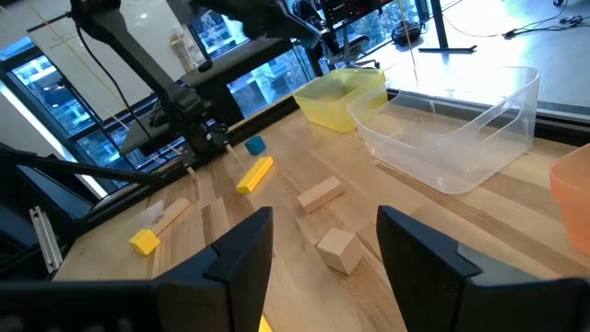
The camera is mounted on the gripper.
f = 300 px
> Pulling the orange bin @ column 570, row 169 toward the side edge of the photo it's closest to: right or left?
right
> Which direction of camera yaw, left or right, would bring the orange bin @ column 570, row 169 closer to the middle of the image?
right
